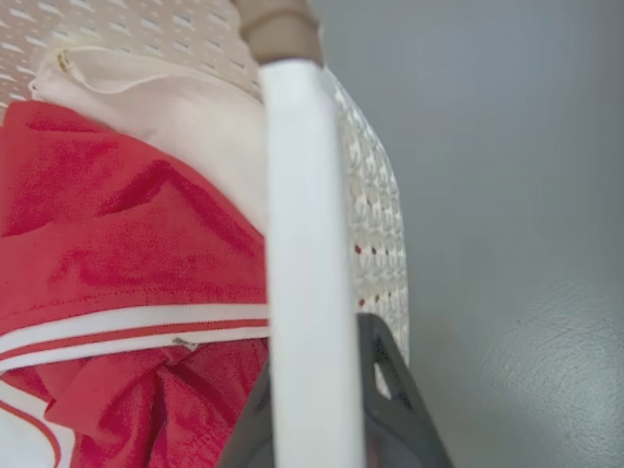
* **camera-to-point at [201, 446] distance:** 6.5 inches
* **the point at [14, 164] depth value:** 7.3 inches
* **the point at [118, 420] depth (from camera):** 6.7 inches
